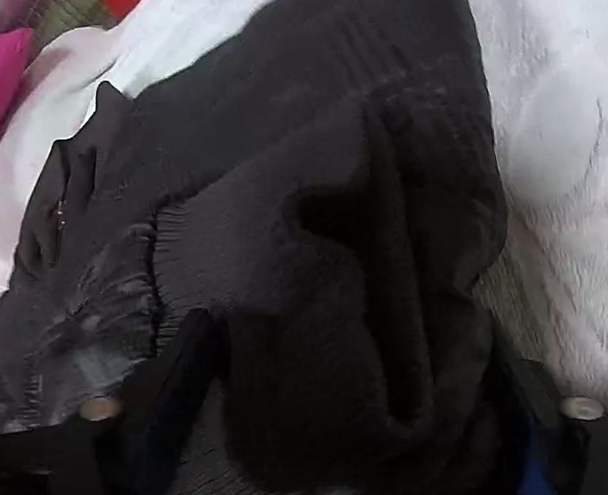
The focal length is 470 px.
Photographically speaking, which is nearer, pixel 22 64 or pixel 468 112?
pixel 468 112

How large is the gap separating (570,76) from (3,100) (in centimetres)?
55.9

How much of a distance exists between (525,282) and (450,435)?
5.8 cm

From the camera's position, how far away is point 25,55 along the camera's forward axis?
17.03 inches

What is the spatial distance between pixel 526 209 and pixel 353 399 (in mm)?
80

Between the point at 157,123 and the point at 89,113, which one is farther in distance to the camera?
the point at 89,113

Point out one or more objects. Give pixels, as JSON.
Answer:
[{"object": "jacket", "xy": [296, 130]}]

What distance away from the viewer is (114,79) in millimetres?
425

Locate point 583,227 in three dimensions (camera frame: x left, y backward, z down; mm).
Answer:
(-79, -115, -4)

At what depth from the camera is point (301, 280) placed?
0.343 feet

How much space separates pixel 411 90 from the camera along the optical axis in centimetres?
11.7

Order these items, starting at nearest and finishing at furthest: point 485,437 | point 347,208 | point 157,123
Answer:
point 485,437 → point 347,208 → point 157,123

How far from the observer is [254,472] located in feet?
0.31

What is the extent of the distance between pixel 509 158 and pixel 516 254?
0.03m

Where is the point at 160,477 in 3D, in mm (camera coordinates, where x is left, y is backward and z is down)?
(27, -78, 44)

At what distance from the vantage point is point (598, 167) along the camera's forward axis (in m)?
0.12

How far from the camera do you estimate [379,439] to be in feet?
0.27

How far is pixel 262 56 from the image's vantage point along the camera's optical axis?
0.18 metres
